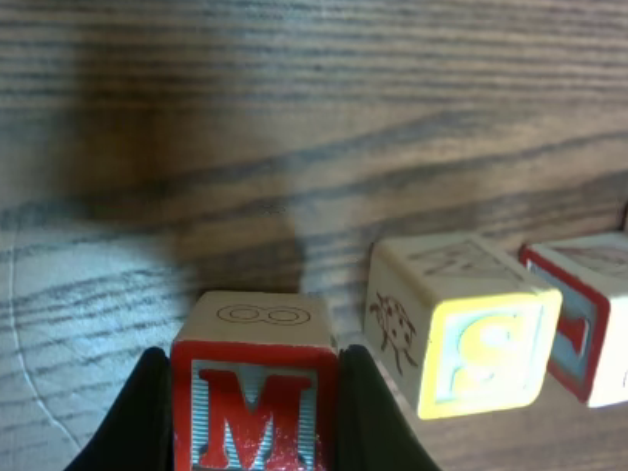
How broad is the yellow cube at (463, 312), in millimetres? About 43 mm.
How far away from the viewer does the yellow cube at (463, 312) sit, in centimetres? About 10.1 cm.
